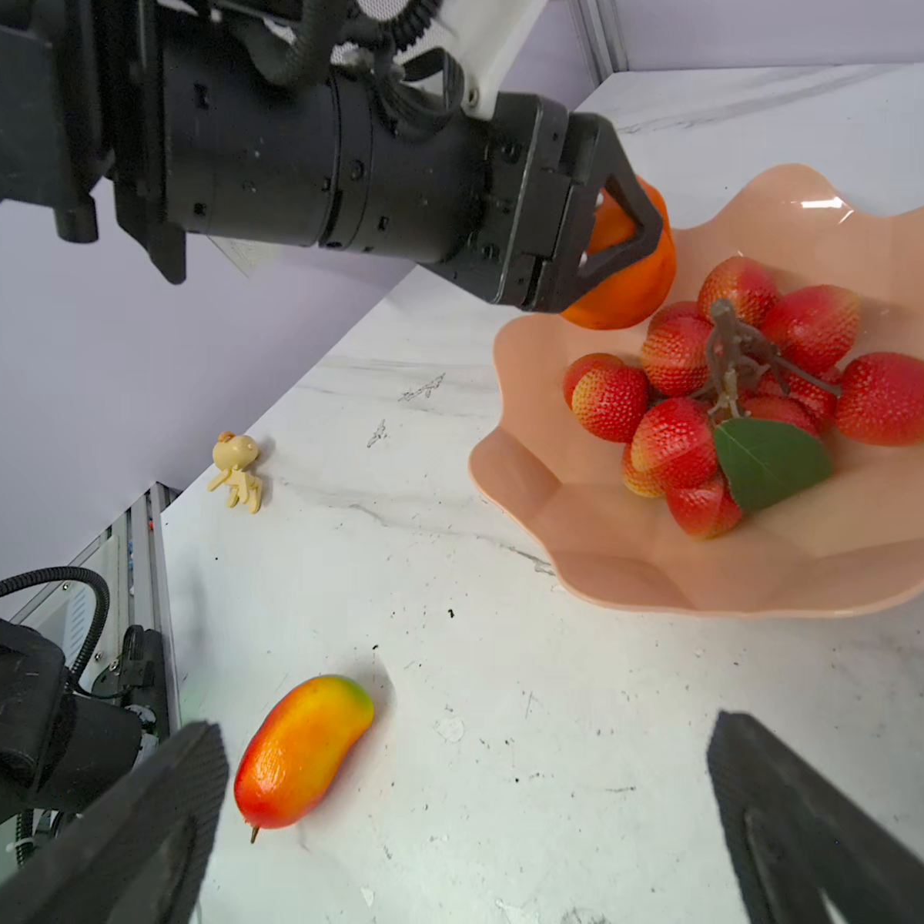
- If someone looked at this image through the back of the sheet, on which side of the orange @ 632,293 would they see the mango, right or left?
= right
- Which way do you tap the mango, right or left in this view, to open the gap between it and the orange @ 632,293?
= left
